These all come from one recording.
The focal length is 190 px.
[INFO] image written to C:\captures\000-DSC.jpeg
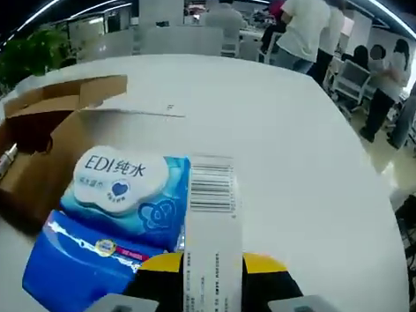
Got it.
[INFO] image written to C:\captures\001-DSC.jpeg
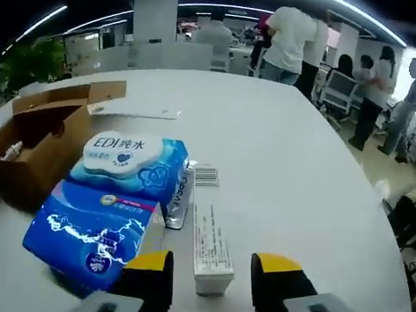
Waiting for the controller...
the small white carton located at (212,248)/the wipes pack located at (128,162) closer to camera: small white carton
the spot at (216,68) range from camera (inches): 101.7
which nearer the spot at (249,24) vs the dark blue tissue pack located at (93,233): dark blue tissue pack located at (93,233)
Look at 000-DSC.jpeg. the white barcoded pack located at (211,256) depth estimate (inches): 3.2
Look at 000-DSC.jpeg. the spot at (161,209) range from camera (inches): 6.0
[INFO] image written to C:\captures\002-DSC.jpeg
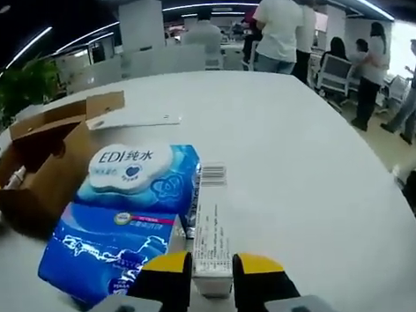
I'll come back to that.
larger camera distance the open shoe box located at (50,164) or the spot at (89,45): spot at (89,45)
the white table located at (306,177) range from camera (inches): 10.5
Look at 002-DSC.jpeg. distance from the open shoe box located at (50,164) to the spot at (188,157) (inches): 7.4
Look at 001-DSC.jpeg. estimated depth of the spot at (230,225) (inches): 8.7
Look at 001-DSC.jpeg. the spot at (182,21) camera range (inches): 159.0
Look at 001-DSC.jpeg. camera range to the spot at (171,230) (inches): 8.2
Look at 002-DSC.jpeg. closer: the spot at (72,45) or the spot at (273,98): spot at (273,98)
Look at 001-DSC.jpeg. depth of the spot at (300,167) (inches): 12.9
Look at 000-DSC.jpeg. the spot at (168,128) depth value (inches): 13.7
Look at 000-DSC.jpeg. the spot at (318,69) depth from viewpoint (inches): 73.1
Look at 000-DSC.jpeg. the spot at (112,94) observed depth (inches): 12.1
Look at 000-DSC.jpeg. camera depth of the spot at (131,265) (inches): 4.4
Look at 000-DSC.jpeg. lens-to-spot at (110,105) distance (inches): 16.4
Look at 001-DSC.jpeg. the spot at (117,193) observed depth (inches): 6.8
